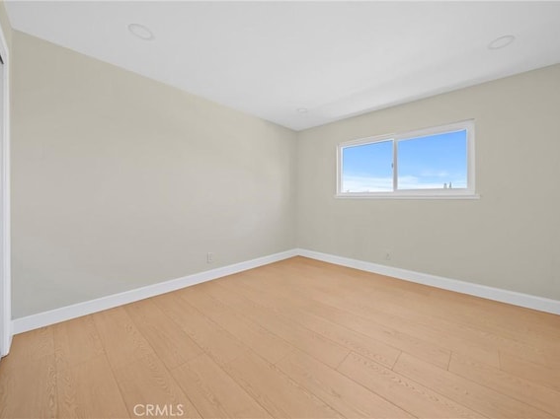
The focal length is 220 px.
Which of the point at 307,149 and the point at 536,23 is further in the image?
the point at 307,149

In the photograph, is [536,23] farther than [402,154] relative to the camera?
No

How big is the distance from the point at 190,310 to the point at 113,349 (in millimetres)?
650

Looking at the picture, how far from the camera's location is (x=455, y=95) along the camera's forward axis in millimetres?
2552

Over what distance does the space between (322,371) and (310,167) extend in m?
3.34

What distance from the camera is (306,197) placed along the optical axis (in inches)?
168

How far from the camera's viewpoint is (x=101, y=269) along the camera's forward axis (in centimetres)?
227

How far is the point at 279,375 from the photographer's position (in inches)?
54.6

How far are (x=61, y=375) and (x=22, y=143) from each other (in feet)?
5.76

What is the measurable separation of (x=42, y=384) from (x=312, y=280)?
245cm

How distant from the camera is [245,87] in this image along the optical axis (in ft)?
8.79

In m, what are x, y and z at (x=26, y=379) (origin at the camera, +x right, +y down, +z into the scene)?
(-1.51, 1.01, 1.44)

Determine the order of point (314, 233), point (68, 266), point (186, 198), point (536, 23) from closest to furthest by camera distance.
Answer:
point (536, 23) < point (68, 266) < point (186, 198) < point (314, 233)

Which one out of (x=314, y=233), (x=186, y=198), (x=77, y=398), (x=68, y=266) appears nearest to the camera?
(x=77, y=398)

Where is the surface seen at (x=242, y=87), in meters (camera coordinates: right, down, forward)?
(-0.42, -1.45, 2.68)

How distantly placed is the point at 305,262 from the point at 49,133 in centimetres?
341

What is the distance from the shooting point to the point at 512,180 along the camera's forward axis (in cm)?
221

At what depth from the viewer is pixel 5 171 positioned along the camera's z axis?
166 cm

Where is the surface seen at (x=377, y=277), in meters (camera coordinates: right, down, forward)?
(1.39, 0.95, 3.09)

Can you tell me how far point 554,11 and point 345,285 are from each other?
2.93 meters

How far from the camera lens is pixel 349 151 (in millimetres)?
3753

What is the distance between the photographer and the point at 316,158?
4087 mm

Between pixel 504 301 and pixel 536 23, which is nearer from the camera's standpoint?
pixel 536 23
